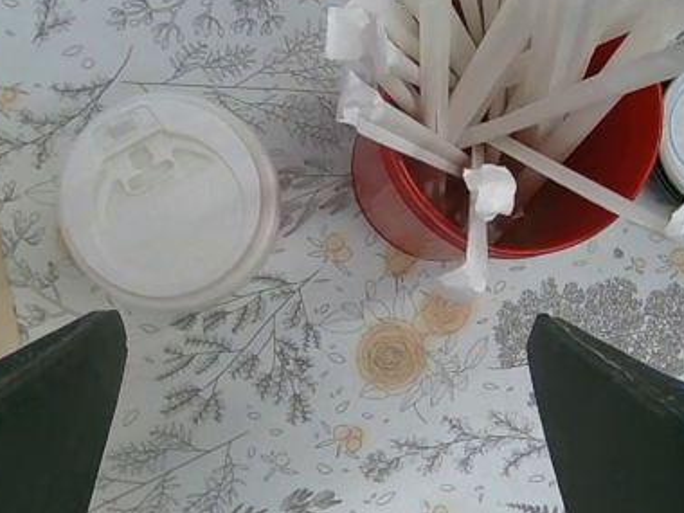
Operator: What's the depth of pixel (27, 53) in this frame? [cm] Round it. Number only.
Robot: 40
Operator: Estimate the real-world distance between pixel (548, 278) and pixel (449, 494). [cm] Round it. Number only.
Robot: 14
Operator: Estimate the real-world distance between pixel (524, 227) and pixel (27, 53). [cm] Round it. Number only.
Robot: 29
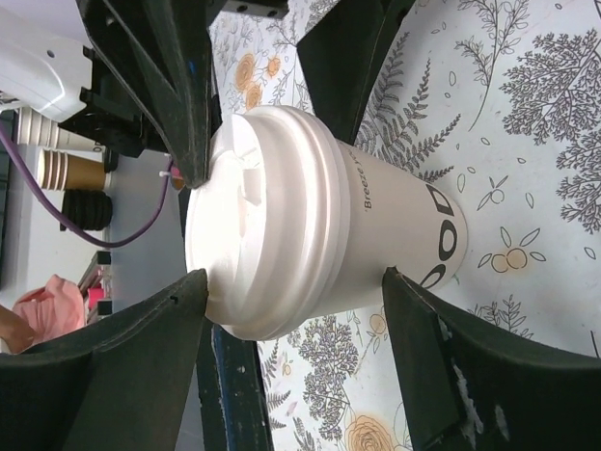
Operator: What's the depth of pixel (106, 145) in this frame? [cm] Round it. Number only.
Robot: 40
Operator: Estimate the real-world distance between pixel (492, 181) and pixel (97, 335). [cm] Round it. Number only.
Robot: 18
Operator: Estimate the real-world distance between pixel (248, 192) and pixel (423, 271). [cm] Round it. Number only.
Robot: 9
